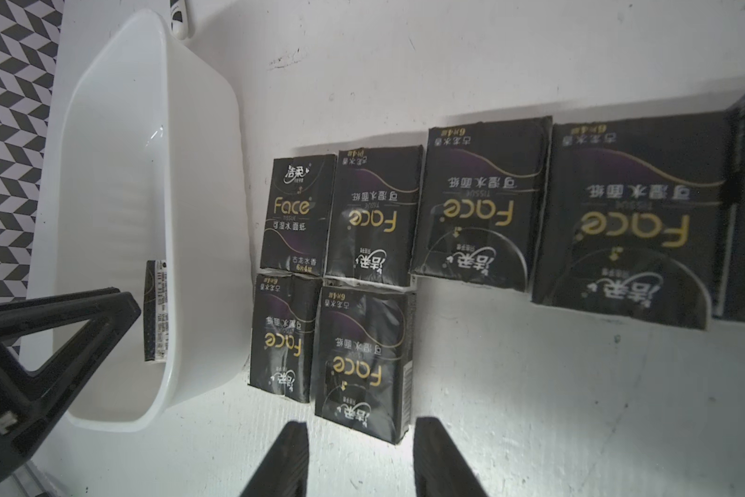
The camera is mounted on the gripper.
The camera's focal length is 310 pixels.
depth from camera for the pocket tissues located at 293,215 about 17.0 cm
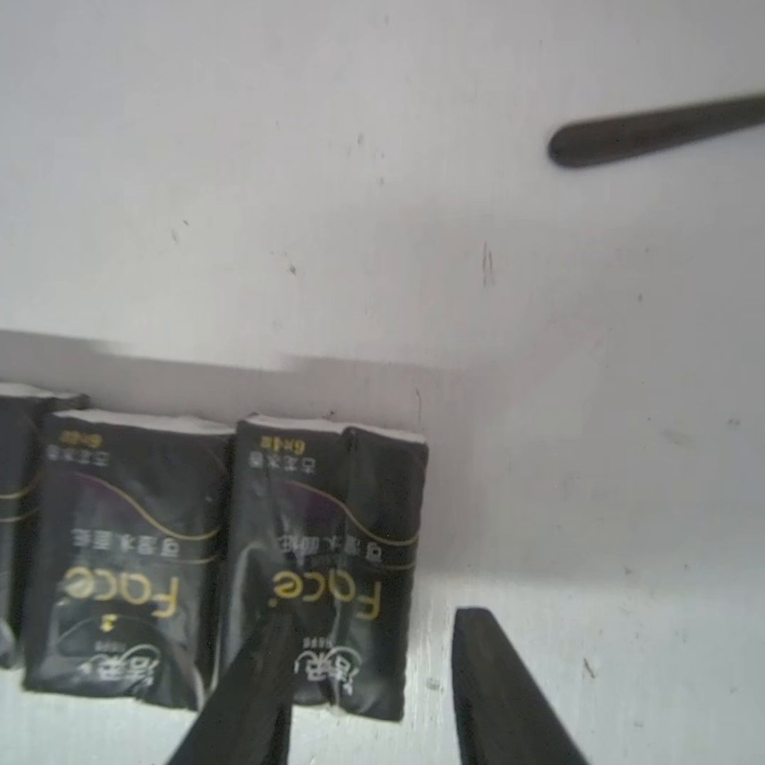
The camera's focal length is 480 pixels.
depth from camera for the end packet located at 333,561 about 10.6 cm
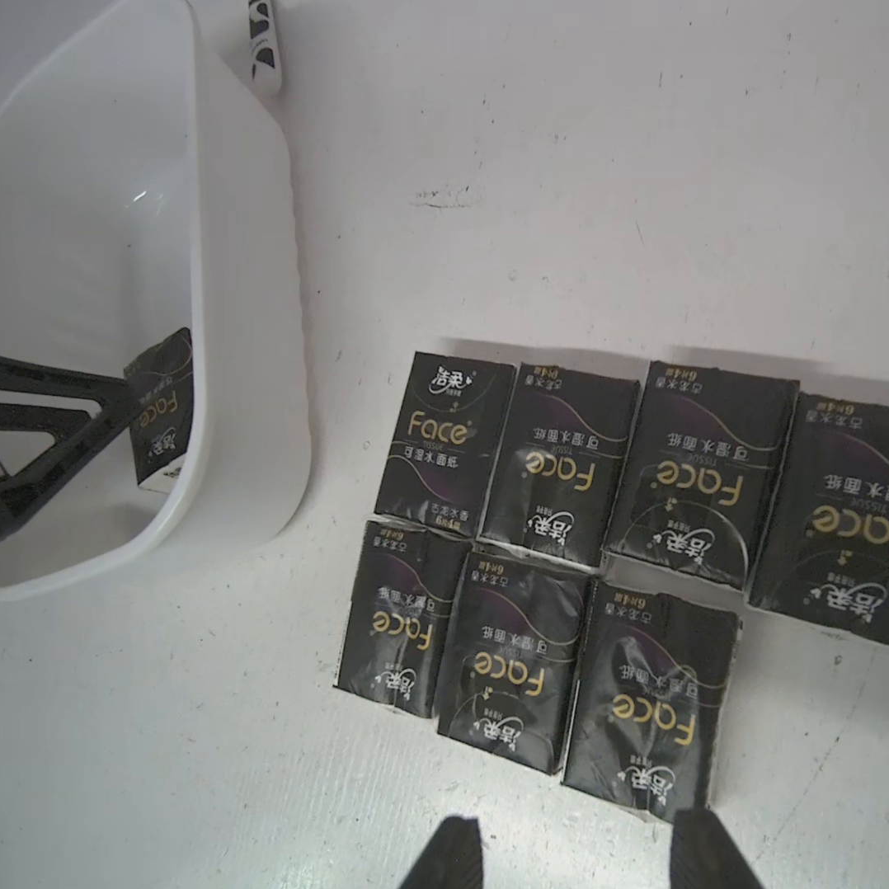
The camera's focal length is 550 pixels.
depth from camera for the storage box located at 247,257 about 23.0 cm
